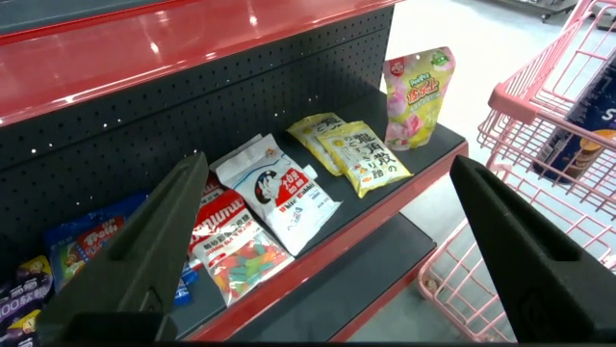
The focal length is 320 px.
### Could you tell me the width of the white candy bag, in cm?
Close to 12.1 centimetres.

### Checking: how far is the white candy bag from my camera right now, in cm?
The depth is 56.5 centimetres.

